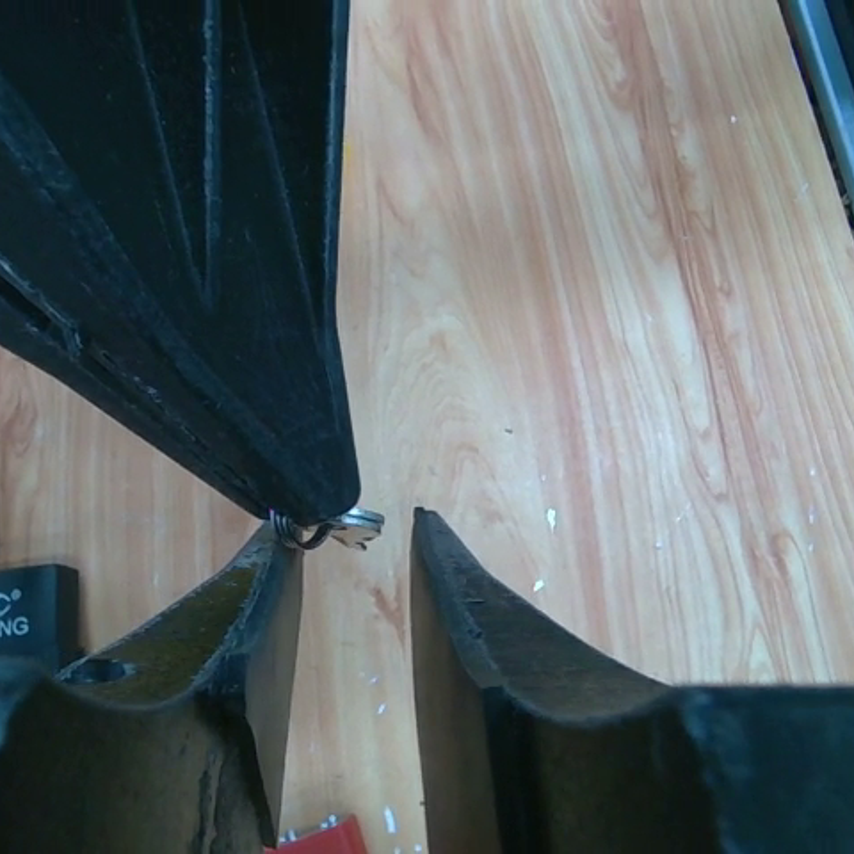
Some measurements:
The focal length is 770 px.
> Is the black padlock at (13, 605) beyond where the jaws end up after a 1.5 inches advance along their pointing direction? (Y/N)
Y
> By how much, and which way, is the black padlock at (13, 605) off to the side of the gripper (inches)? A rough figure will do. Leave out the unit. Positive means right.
-5
